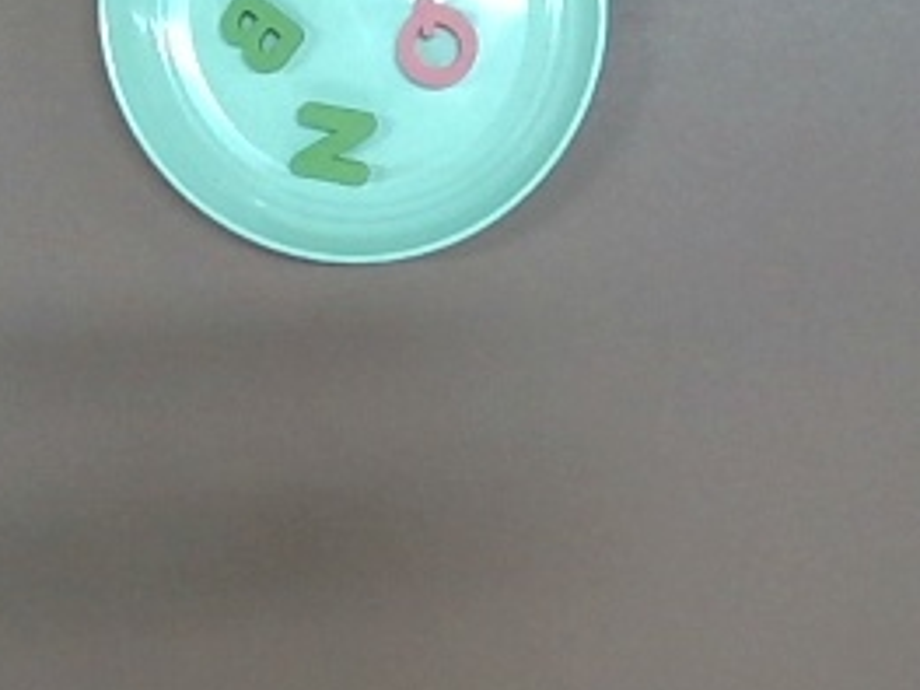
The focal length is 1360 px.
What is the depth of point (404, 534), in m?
0.580
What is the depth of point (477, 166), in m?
0.546
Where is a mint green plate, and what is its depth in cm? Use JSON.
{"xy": [334, 134], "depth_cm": 55.1}
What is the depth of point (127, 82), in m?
0.535
